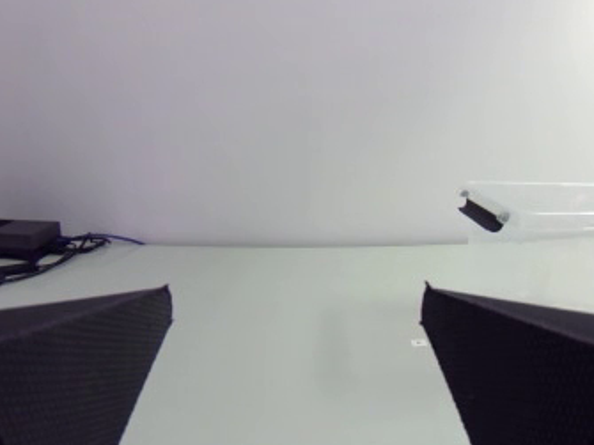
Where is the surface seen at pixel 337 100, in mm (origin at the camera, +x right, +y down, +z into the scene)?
(79, -234, 742)

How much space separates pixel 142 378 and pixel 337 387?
1.070 ft

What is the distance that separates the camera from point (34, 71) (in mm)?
719

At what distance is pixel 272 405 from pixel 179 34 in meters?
0.679

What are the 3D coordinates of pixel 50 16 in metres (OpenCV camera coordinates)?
(-0.552, -0.447, 0.686)

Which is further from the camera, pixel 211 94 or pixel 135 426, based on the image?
pixel 211 94

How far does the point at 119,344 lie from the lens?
0.077 metres

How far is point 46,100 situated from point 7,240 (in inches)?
12.56

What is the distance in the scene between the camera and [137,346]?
0.277 feet

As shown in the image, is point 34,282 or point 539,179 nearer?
point 34,282

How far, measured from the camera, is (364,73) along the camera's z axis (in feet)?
2.384

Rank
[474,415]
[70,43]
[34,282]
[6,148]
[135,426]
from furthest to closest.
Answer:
[6,148] > [70,43] > [34,282] > [135,426] > [474,415]

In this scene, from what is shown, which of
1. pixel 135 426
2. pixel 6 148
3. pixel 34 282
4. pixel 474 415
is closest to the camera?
pixel 474 415

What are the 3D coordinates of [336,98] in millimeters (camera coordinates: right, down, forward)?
(75, -237, 741)

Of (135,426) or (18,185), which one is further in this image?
(18,185)

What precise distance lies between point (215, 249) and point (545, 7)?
35.21 inches

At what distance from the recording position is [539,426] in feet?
0.177

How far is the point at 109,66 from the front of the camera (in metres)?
0.722

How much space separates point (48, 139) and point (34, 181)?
11.0cm

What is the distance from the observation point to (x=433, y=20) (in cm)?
69.4

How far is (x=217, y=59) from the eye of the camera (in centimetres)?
72.1

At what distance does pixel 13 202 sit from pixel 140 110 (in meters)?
0.421

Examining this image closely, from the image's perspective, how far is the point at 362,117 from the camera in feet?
2.463
